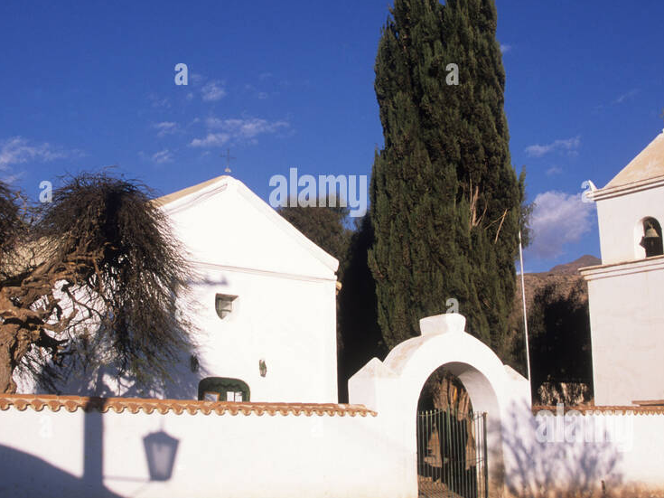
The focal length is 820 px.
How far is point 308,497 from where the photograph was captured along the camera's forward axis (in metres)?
12.3

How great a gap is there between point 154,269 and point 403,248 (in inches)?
255

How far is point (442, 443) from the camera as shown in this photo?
16466mm

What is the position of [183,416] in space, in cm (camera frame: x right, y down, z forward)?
(-206, 232, 1137)

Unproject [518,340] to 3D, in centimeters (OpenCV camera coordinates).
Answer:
(572, 280, 2532)

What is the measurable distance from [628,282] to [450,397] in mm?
5956

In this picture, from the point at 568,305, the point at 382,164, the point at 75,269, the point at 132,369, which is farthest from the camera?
the point at 568,305

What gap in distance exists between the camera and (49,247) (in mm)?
14223

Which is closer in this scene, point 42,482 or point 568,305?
point 42,482

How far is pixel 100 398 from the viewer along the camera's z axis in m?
10.8

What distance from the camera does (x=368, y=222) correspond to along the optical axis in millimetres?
26170

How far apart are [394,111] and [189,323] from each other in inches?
280

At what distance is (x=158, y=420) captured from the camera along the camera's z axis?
1117cm

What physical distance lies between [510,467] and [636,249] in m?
8.96

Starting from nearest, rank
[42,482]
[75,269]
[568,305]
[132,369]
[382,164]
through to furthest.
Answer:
1. [42,482]
2. [75,269]
3. [132,369]
4. [382,164]
5. [568,305]

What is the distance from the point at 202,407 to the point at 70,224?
14.6 ft

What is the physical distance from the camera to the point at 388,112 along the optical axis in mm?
20286

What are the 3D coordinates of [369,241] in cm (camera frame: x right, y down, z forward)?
(117, -22, 2527)

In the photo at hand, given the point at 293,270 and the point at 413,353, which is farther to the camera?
the point at 293,270

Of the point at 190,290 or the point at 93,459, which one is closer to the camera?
the point at 93,459

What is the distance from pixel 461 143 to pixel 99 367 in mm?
9410

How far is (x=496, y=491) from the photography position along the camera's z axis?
48.2 ft

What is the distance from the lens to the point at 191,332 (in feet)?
61.6
